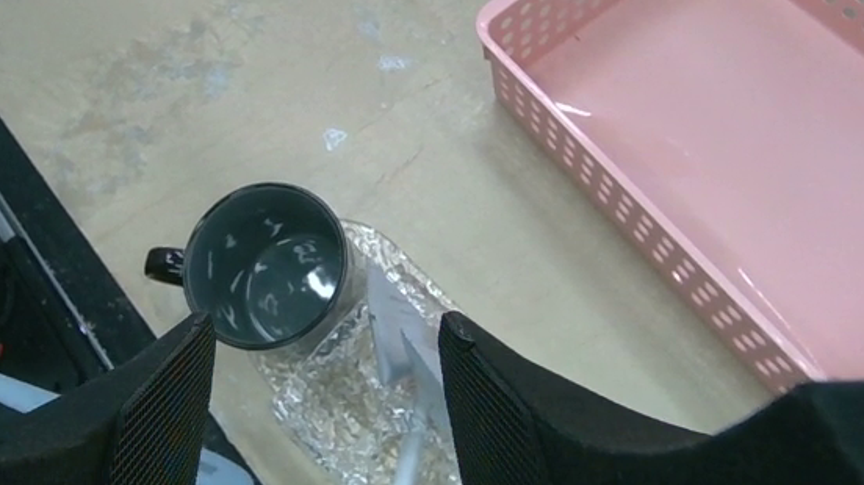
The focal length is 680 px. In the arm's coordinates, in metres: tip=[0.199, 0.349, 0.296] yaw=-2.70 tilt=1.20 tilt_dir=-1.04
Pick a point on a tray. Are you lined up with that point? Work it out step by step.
Tray: at (742, 74)
Spot straight below the gripper: (439, 421)
Error right in the picture ≈ 0.210 m
Error up in the picture ≈ 0.201 m
Picture right, in the arm's axes = (cos(yaw), sin(yaw)) = (cos(-2.70), sin(-2.70)) = (-0.904, -0.427)
Picture up, in the arm's axes = (-sin(yaw), cos(yaw)) = (0.427, -0.904)
Move = error right × picture right + error up × picture up = 0.210 × (-0.904, -0.427) + 0.201 × (0.427, -0.904) = (-0.104, -0.271) m
Goal = tip + move = (0.199, 0.349) + (-0.104, -0.271) = (0.095, 0.078) m
Distance to move = √((-0.104)² + (-0.271)²) = 0.290 m
Lined up (within 0.02 m)? 0.290 ≥ 0.02, so no
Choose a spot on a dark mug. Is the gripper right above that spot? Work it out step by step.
Dark mug: at (268, 273)
Spot straight below the gripper: (439, 421)
Error right in the picture ≈ -0.102 m
Error up in the picture ≈ 0.091 m
Picture right, in the arm's axes = (cos(yaw), sin(yaw)) = (cos(-2.70), sin(-2.70)) = (-0.904, -0.427)
Picture up, in the arm's axes = (-sin(yaw), cos(yaw)) = (0.427, -0.904)
Move = error right × picture right + error up × picture up = -0.102 × (-0.904, -0.427) + 0.091 × (0.427, -0.904) = (0.131, -0.039) m
Goal = tip + move = (0.199, 0.349) + (0.131, -0.039) = (0.330, 0.310) m
Distance to move = √(0.131² + (-0.039)²) = 0.137 m
Lined up (within 0.02 m)? 0.137 ≥ 0.02, so no
